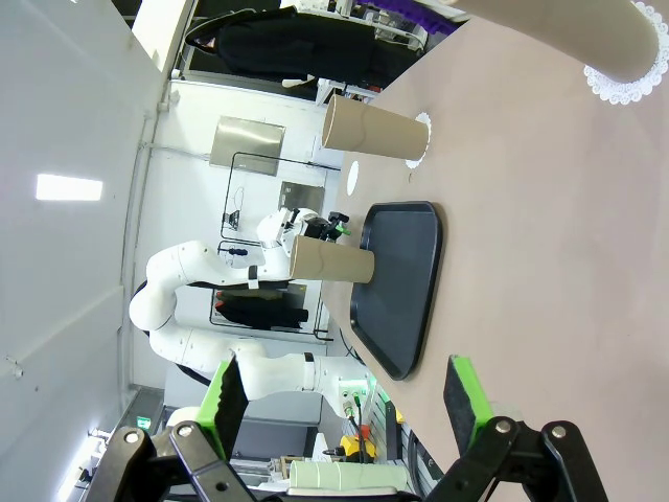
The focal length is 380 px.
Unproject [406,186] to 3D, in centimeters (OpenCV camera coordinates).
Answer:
(11.3, -12.6, 63.3)

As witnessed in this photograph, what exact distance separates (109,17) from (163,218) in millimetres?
2453

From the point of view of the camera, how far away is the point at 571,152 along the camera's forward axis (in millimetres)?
273

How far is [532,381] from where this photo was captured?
0.289m

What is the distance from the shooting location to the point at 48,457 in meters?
2.133

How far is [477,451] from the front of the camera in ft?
0.277

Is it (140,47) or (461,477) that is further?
(140,47)

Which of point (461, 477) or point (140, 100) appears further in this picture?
point (140, 100)

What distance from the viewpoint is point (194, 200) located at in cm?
416.7

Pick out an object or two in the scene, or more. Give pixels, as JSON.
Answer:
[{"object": "bare coaster", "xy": [353, 177]}]

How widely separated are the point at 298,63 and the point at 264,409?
3935mm

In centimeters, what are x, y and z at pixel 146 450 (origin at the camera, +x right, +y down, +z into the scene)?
(-5.5, 5.4, 8.9)

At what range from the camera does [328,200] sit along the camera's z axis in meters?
4.412

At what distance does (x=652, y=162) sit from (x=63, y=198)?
10.398 ft

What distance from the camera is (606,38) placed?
16.8 centimetres

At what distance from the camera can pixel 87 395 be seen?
304.5 cm

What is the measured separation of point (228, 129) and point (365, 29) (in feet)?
8.363

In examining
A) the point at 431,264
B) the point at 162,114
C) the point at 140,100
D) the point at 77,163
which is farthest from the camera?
the point at 162,114
